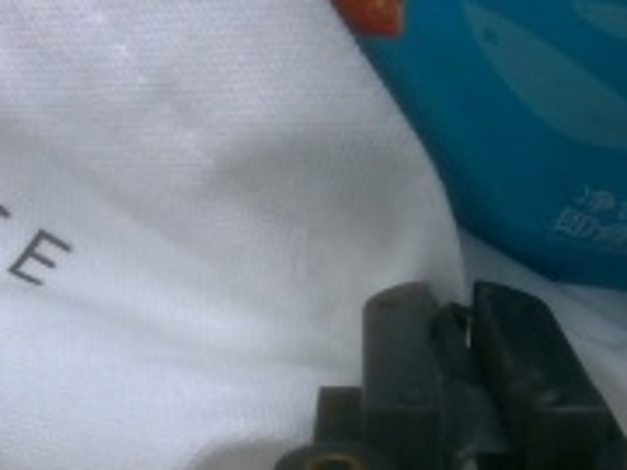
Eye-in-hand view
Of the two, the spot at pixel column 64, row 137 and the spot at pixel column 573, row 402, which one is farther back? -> spot at pixel column 64, row 137
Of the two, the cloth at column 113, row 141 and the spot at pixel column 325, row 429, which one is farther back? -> cloth at column 113, row 141
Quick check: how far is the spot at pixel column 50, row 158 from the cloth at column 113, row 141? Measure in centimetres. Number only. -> 1.1
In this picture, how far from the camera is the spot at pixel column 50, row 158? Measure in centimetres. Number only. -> 11.3
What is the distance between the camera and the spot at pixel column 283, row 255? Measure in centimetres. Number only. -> 11.3
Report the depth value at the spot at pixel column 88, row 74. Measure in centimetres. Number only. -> 10.5
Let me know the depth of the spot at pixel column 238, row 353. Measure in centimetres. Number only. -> 11.2
